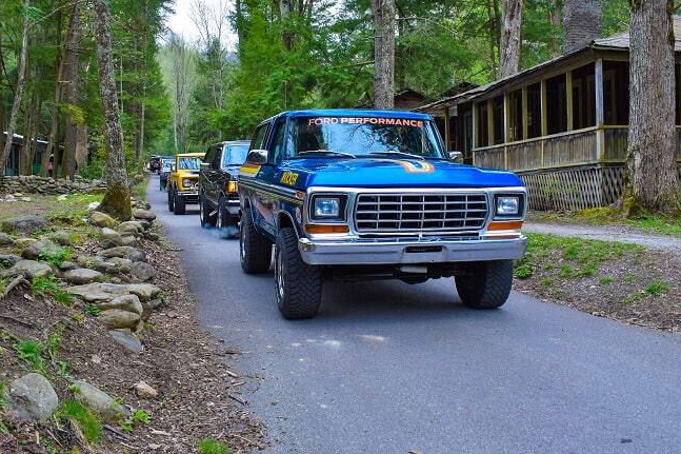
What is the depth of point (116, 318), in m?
5.46
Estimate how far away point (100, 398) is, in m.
3.66
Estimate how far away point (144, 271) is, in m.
7.67
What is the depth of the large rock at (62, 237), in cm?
836.7
